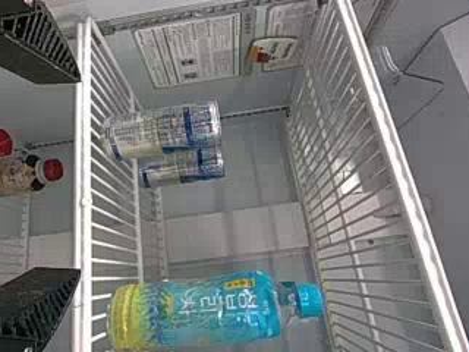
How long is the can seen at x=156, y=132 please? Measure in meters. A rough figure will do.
roughly 0.13m
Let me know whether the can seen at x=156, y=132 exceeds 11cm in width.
no
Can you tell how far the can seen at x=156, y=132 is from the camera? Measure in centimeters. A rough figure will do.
roughly 35cm
